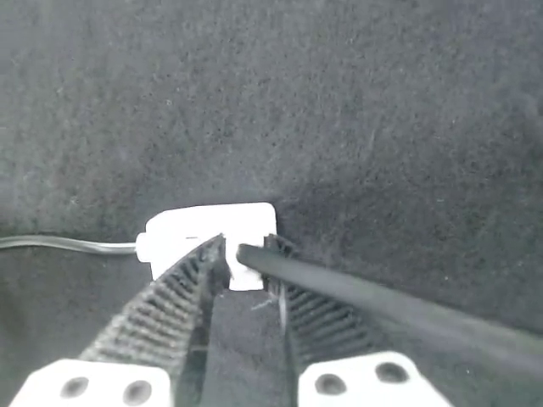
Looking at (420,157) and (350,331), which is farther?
(420,157)

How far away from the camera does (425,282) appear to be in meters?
0.155

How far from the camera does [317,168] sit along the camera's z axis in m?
0.151

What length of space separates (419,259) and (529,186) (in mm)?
48

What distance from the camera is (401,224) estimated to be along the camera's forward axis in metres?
0.151

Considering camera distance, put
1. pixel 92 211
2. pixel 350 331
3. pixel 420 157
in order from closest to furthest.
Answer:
1. pixel 350 331
2. pixel 420 157
3. pixel 92 211

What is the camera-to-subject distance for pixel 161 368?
79mm

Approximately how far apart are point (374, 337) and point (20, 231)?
16.0cm

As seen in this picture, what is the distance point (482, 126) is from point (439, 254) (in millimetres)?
51

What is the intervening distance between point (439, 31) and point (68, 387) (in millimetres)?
151

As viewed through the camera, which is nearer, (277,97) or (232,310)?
(277,97)

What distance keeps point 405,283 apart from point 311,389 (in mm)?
95

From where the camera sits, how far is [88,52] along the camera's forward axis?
0.500 ft

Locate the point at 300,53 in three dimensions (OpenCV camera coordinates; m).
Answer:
(0.013, -0.054, 0.143)

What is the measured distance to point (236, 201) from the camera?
158mm

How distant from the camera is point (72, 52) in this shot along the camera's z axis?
0.153 meters

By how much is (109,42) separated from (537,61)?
157 millimetres

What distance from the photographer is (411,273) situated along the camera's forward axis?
0.155m

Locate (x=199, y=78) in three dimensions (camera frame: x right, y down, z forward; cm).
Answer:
(-2.6, -4.6, 14.9)

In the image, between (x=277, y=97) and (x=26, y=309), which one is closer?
(x=277, y=97)

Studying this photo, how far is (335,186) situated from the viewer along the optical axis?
15.1cm

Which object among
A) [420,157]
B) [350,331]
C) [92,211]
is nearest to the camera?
[350,331]

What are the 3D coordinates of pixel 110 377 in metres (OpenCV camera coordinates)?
(-0.030, 0.035, 0.075)
